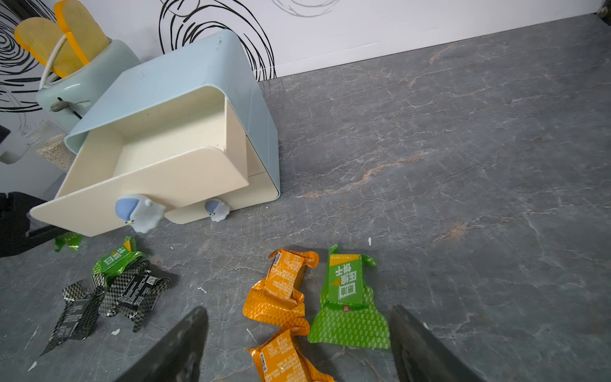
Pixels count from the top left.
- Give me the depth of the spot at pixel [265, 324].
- Approximately 22 centimetres.
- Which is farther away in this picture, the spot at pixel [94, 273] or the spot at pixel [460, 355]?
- The spot at pixel [94, 273].
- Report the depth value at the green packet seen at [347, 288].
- Approximately 20 centimetres.
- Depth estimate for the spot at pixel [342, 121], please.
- Approximately 36 centimetres.
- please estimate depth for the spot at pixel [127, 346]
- Approximately 25 centimetres.
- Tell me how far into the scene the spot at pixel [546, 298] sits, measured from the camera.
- Approximately 17 centimetres.
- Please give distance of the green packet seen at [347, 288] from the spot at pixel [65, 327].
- Approximately 35 centimetres.
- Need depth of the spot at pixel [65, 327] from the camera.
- Approximately 26 centimetres.
